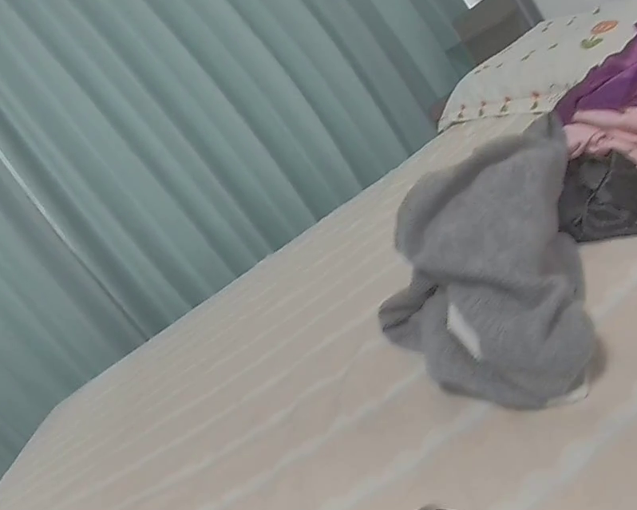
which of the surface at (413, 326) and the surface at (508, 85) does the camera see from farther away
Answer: The surface at (508, 85).
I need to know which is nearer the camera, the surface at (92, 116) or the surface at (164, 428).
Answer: The surface at (164, 428).
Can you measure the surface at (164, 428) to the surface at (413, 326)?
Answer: 37.0 cm.
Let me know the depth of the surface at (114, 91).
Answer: 129.8 cm.
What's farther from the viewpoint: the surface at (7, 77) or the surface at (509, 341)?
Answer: The surface at (7, 77).
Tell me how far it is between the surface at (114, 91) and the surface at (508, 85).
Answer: 120.2 cm.
